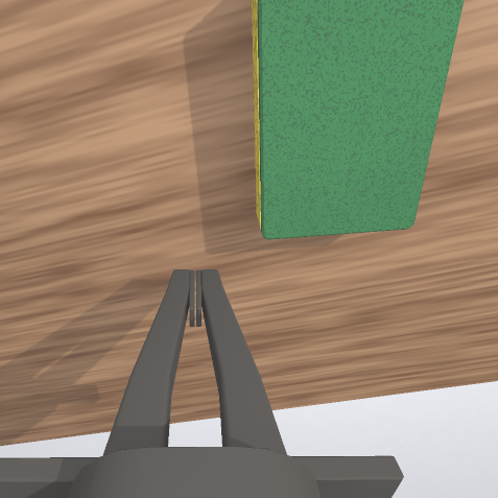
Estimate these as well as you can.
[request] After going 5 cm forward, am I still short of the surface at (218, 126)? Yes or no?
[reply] no
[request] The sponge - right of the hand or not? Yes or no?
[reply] yes
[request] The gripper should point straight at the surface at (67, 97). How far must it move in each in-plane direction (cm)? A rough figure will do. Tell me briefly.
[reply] Shift 6 cm left and 8 cm up.
